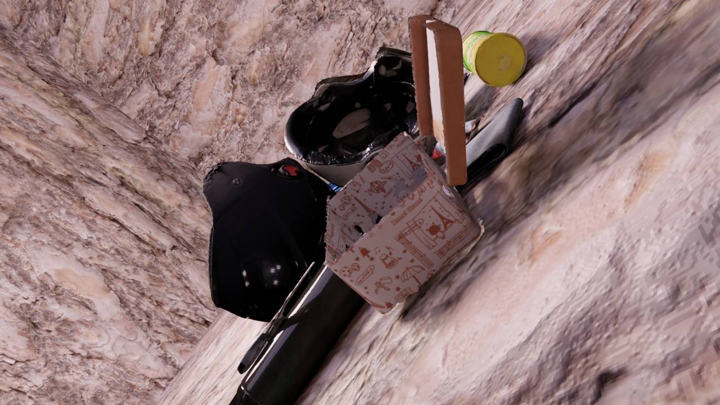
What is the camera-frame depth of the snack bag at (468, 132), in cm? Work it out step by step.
Edge pixels: (431, 156), (480, 121)
Actual size across the line of sight ≈ 8.2 cm
Size in the image = sqrt((480 - 431)^2 + (156 - 121)^2) = 60 px
Focal length ≈ 520 px
Depth = focal length * actual size / size in the image = 520 * 8.2 / 60 = 71.1 cm
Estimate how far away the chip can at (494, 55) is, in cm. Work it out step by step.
Edge pixels: (462, 57), (527, 57)
Actual size across the line of sight ≈ 9.9 cm
Size in the image = 527 - 462 = 65 px
Depth = focal length * actual size / size in the image = 520 * 9.9 / 65 = 79.2 cm
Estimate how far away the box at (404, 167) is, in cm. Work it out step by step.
Edge pixels: (461, 35), (349, 286)
Actual size across the line of sight ≈ 27.3 cm
Size in the image = sqrt((461 - 349)^2 + (286 - 35)^2) = 275 px
Depth = focal length * actual size / size in the image = 520 * 27.3 / 275 = 51.6 cm
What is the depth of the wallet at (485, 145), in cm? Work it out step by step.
Edge pixels: (521, 99), (459, 192)
Actual size across the line of sight ≈ 13.0 cm
Size in the image = sqrt((521 - 459)^2 + (192 - 99)^2) = 112 px
Depth = focal length * actual size / size in the image = 520 * 13.0 / 112 = 60.4 cm
